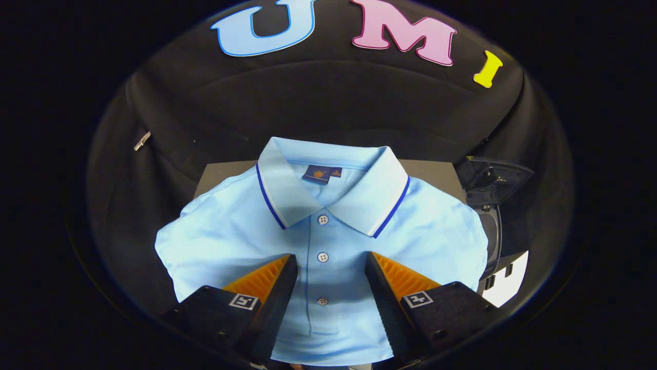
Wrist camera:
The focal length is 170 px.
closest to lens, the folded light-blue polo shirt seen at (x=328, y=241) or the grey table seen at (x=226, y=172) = The folded light-blue polo shirt
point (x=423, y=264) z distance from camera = 131 millimeters
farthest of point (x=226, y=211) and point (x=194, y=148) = Point (x=194, y=148)
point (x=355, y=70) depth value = 382 millimeters
